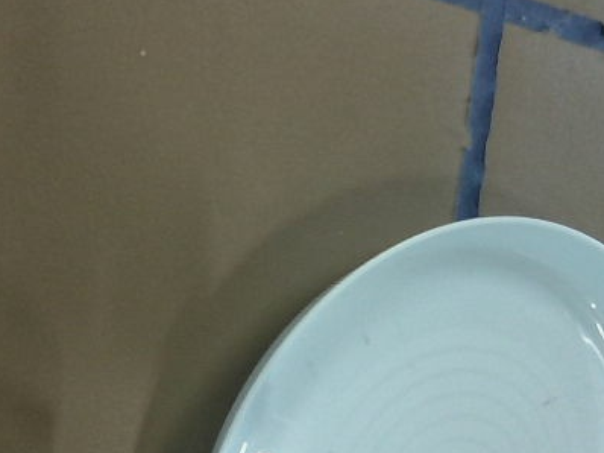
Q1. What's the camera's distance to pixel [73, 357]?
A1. Pixel [73, 357] appears at a camera distance of 0.171 metres.

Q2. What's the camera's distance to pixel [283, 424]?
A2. Pixel [283, 424] appears at a camera distance of 0.193 metres.

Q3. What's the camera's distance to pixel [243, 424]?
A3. Pixel [243, 424] appears at a camera distance of 0.181 metres.

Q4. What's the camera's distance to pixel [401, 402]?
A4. Pixel [401, 402] appears at a camera distance of 0.213 metres.

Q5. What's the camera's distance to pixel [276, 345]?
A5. Pixel [276, 345] appears at a camera distance of 0.181 metres.

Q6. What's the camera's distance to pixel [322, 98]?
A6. Pixel [322, 98] appears at a camera distance of 0.197 metres.

